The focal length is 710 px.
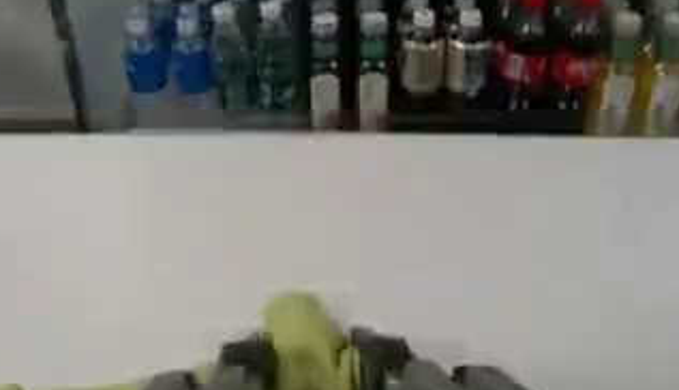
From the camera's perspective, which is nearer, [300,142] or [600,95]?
[300,142]

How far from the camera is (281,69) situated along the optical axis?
1.102 meters

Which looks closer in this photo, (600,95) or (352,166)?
(352,166)

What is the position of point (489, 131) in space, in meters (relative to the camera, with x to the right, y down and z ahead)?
(0.230, -0.097, 1.118)

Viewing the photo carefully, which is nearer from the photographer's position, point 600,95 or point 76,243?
point 76,243

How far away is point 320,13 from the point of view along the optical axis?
1089mm

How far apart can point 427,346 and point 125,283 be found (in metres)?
0.110

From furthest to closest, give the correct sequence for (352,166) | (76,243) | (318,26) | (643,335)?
(318,26) → (352,166) → (76,243) → (643,335)

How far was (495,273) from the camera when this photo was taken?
0.257 metres

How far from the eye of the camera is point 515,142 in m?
0.330

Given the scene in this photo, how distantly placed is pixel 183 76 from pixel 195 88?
2.9 centimetres

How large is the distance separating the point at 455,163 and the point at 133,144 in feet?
0.500

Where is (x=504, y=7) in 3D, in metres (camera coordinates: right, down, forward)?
(0.244, -0.279, 1.080)

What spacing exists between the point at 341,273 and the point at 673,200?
0.140m

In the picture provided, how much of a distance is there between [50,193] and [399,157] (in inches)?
6.12

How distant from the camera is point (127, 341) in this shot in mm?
230

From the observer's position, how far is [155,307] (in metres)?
0.244

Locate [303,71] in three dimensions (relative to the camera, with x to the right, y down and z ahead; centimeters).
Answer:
(-6.0, -19.4, 112.5)

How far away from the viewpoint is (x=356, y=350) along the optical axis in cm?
22.5

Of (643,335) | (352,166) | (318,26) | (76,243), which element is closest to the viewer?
(643,335)

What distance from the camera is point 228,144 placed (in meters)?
0.335

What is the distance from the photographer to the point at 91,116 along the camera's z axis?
42.66 inches

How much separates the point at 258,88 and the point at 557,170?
0.854 meters
